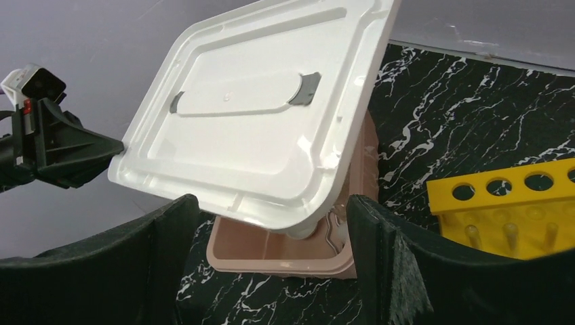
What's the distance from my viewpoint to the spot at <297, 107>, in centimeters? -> 22.5
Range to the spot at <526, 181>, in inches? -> 11.3
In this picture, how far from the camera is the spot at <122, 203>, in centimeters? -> 75.6
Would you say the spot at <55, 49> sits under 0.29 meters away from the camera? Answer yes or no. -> No.
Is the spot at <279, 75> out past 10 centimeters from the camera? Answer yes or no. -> Yes.
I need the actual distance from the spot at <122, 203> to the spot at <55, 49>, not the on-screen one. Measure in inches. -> 14.9
